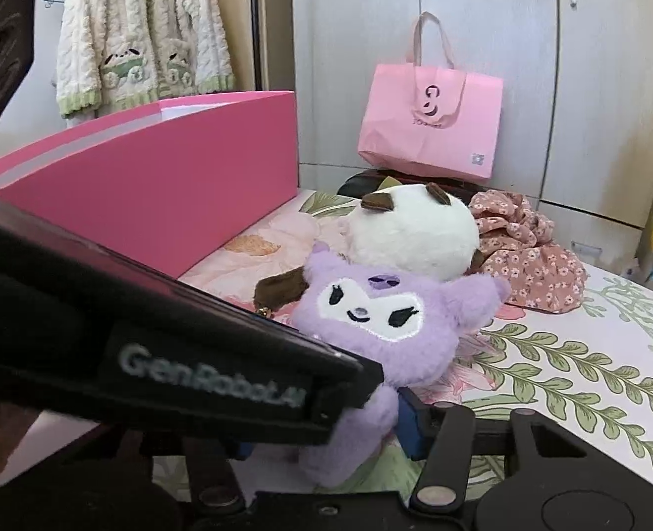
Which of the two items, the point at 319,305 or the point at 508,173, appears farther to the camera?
the point at 508,173

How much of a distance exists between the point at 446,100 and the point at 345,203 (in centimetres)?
56.9

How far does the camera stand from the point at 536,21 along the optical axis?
0.65m

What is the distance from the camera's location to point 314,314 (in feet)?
0.48

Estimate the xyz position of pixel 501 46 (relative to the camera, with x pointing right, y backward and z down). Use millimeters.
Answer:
(423, -719, -553)

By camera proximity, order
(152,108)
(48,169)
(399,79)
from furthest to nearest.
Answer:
(399,79), (152,108), (48,169)

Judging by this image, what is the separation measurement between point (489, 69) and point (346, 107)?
401 millimetres

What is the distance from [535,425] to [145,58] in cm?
112.3

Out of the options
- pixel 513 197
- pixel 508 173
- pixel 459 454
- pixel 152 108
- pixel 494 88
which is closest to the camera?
pixel 459 454

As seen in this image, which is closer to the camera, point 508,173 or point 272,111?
point 272,111

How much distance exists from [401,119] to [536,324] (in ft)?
2.34

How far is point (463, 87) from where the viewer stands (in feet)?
2.43

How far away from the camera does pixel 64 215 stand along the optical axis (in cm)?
15.6

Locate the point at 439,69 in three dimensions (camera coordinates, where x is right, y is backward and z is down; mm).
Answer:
(264, -762, -472)

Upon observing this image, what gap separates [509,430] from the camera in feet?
0.26

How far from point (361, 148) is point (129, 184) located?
2.361 ft

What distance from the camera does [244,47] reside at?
106.3 centimetres

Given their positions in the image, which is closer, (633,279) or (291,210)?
(291,210)

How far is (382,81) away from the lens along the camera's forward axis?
0.82 m

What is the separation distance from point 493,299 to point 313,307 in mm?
73

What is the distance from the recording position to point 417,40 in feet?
2.61

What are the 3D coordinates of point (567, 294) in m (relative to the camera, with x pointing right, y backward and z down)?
(0.164, -0.213, 0.015)

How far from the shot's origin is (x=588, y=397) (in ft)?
0.49
